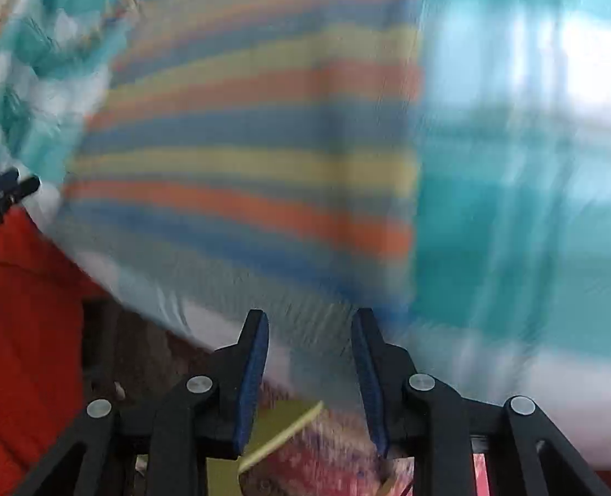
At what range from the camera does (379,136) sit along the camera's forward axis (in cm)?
14.6

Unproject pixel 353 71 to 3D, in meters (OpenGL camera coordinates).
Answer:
(0.025, 0.092, -0.158)

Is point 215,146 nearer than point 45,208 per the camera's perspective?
Yes

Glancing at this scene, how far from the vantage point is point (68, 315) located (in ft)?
1.220

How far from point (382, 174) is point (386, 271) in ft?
0.141

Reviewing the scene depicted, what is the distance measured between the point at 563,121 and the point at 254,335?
0.152m

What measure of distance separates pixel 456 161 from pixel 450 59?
0.190ft

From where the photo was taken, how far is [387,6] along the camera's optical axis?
0.155 m

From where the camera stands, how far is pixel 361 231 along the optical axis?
0.464ft

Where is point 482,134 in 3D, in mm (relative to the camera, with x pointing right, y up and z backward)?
(76, 48, -125)

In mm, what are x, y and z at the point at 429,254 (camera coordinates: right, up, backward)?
(48, -3, -126)

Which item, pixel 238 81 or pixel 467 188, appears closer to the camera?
pixel 467 188

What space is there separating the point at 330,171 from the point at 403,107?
0.153 ft

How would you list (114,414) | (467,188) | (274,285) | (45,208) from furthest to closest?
1. (45,208)
2. (274,285)
3. (467,188)
4. (114,414)

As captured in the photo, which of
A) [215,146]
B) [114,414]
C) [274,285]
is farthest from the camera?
[215,146]

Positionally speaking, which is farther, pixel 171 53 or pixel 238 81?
pixel 171 53

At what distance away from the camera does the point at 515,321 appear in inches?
3.98

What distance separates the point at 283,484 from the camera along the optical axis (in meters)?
0.633

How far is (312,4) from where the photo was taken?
18.1 cm

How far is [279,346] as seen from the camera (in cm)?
14.9

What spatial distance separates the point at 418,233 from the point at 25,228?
471 mm

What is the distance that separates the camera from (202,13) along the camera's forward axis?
9.63 inches

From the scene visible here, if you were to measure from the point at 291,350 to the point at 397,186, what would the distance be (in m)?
0.085
